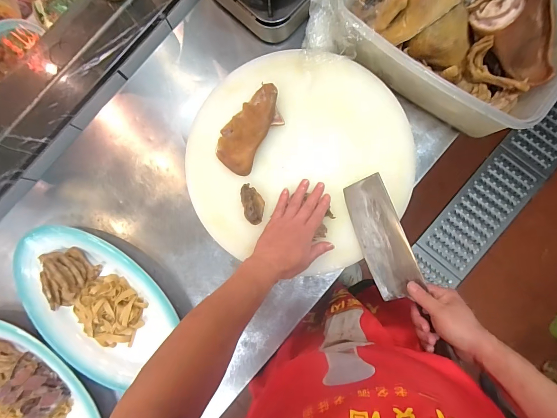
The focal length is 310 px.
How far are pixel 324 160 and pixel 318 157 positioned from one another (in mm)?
14

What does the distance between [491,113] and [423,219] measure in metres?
0.94

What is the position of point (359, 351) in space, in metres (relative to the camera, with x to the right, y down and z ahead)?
(0.105, 0.185, 0.398)

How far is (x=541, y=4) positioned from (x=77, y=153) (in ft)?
3.03

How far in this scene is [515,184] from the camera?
1.37 meters

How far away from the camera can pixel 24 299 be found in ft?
1.90

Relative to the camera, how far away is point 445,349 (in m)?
0.45

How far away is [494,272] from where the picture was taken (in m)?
1.33

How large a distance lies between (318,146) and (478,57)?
31.3cm

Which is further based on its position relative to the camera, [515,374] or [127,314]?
[127,314]

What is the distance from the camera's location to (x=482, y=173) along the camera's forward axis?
1382mm

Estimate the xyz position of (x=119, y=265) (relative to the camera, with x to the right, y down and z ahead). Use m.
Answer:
(-0.319, 0.112, 0.615)

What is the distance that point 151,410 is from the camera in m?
0.31

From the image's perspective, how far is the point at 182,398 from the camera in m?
0.32

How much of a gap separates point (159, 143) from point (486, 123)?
0.63 metres

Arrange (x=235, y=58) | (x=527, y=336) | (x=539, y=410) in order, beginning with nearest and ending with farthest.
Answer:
(x=539, y=410) < (x=235, y=58) < (x=527, y=336)

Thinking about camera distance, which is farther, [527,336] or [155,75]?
[527,336]

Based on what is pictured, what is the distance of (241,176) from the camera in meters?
0.57

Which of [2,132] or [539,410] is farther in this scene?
[2,132]

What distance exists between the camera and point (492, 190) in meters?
1.37

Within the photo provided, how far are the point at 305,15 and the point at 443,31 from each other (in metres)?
0.27

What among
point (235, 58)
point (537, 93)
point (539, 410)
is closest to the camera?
point (539, 410)

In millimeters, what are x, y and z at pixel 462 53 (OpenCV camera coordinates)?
(324, -273, 541)
